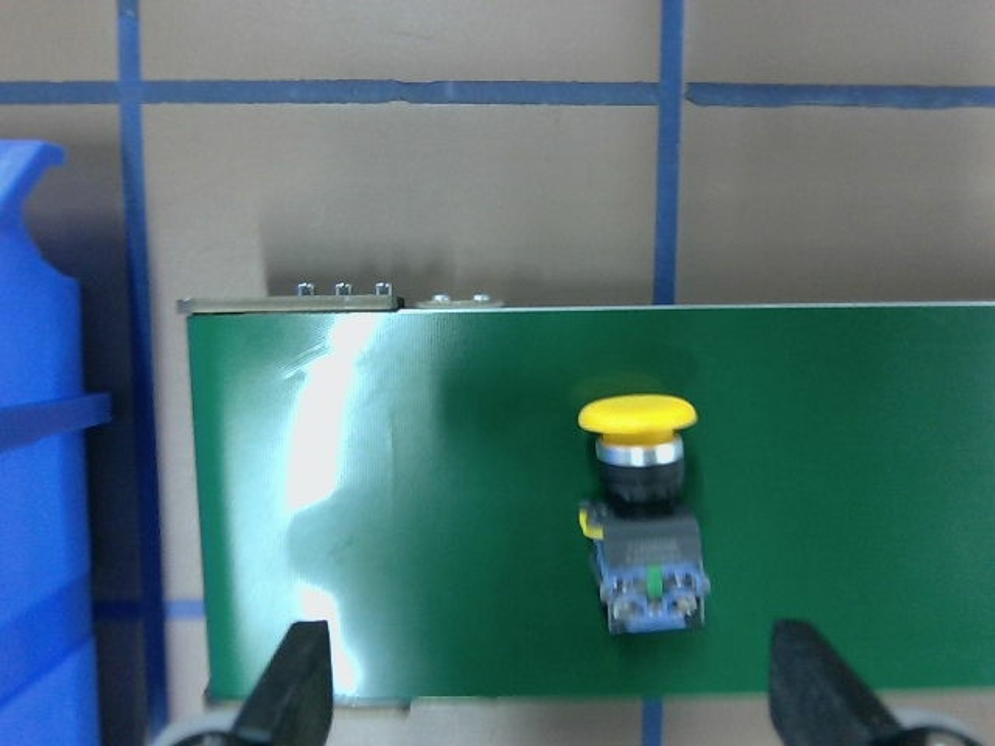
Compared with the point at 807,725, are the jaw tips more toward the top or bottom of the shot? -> Top.
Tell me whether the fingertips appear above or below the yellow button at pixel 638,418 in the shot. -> Below.
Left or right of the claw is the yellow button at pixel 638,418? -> Right.
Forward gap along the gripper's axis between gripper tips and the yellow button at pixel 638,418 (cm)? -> Roughly 10.2 cm.
